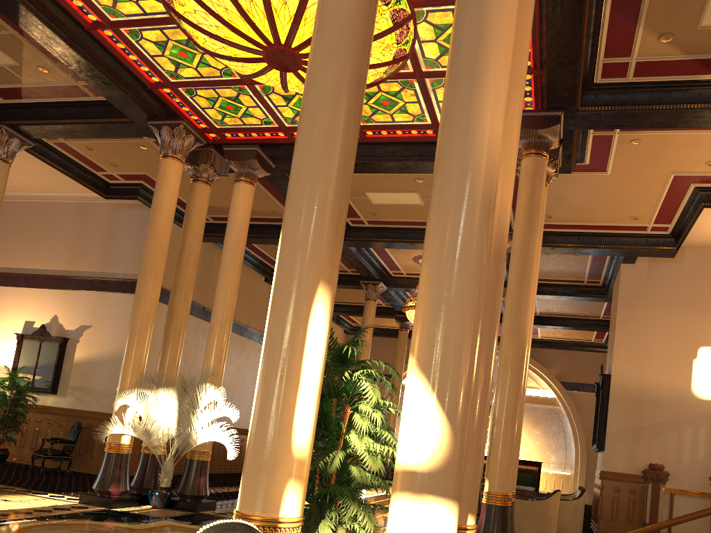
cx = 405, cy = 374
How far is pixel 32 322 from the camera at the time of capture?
13956mm

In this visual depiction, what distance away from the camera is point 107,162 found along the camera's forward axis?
11.9 metres

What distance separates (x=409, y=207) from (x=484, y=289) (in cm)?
979

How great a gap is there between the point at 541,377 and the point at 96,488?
727 inches

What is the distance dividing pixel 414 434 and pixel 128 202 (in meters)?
13.3

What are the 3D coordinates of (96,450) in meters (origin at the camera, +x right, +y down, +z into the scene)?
(-6.60, 1.66, 13.05)

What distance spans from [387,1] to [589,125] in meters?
3.24

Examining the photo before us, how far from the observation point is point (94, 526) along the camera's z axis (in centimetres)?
712

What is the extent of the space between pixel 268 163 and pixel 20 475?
287 inches

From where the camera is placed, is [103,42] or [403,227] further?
[403,227]

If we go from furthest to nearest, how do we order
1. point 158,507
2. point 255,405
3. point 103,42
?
1. point 158,507
2. point 103,42
3. point 255,405

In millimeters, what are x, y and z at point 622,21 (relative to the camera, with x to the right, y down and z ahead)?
(2342, -3855, 6592)

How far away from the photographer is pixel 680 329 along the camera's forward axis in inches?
506

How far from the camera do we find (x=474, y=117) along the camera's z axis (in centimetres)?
309

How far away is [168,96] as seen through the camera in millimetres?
9170

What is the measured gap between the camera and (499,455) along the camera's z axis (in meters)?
7.50

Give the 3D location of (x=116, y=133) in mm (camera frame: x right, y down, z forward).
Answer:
(-4778, -3970, 9964)

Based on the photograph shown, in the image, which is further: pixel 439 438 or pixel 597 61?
pixel 597 61

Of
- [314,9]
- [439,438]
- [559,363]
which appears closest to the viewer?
[439,438]

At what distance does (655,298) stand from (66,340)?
42.9 feet

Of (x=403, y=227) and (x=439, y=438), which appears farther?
(x=403, y=227)

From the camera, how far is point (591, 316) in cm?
1945

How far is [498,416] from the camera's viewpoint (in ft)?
24.9
